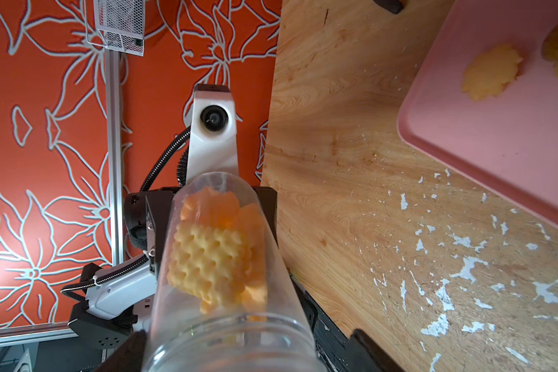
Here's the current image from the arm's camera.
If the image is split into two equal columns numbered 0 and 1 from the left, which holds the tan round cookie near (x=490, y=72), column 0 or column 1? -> Column 1
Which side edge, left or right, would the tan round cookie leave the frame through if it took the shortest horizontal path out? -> Right
